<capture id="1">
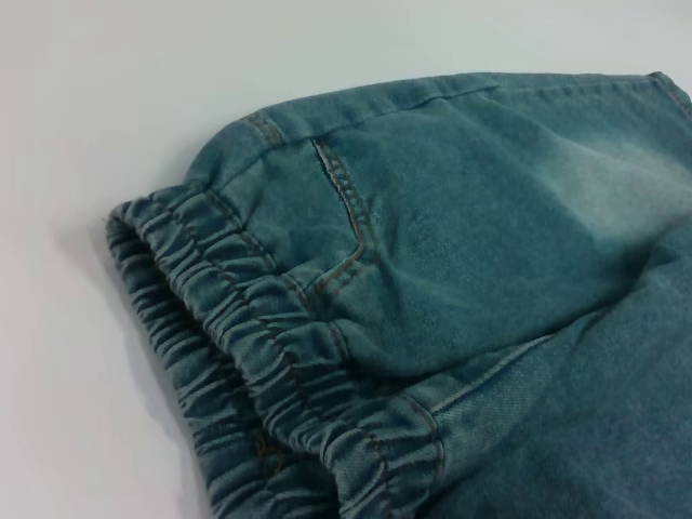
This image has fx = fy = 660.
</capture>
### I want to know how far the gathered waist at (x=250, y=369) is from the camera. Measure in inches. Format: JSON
{"result_in": 9}

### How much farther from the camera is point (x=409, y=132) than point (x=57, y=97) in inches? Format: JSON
{"result_in": 3}

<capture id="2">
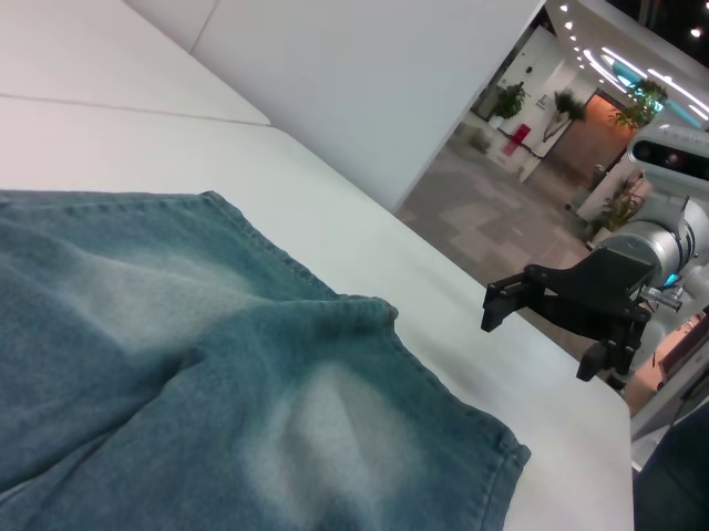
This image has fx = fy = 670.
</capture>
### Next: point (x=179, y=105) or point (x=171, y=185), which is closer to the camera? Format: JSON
{"result": "point (x=171, y=185)"}

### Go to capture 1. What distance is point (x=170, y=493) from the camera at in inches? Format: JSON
{"result_in": 9}

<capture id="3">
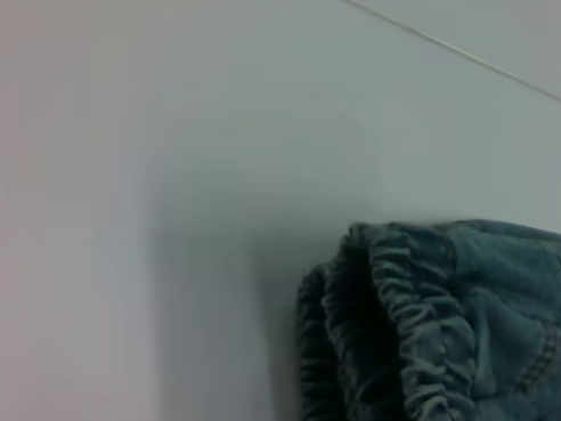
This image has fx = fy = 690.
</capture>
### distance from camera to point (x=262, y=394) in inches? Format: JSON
{"result_in": 9}

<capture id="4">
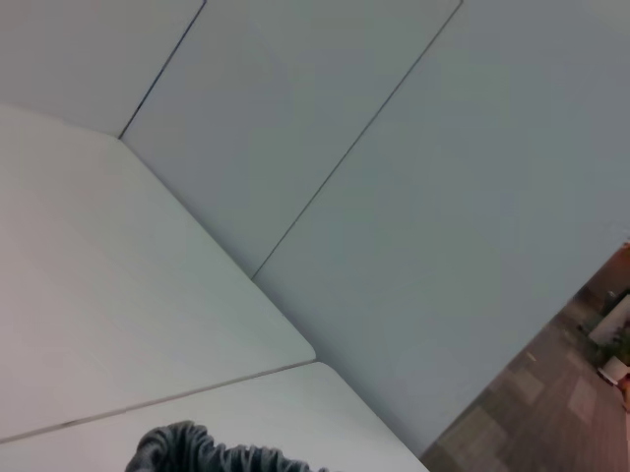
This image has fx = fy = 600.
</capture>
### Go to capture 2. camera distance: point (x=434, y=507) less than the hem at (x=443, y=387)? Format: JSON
{"result": true}

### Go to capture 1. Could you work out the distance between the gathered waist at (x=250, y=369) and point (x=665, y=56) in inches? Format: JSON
{"result_in": 22}

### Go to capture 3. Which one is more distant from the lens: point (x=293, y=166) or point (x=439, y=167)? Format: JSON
{"result": "point (x=439, y=167)"}

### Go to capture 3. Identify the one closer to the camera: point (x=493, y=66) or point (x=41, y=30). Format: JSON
{"result": "point (x=41, y=30)"}

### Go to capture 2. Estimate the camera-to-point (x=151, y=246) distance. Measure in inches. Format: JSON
{"result_in": 19}

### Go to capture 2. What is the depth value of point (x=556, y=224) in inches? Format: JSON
{"result_in": 254}

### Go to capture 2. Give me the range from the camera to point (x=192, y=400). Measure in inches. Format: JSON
{"result_in": 12}

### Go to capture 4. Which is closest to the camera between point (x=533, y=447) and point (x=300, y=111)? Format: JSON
{"result": "point (x=300, y=111)"}

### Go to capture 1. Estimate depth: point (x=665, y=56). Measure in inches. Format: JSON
{"result_in": 24}

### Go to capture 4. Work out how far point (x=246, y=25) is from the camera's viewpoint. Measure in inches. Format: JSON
{"result_in": 40}

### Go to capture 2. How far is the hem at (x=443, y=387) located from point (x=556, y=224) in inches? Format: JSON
{"result_in": 246}

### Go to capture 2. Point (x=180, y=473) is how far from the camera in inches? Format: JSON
{"result_in": 11}

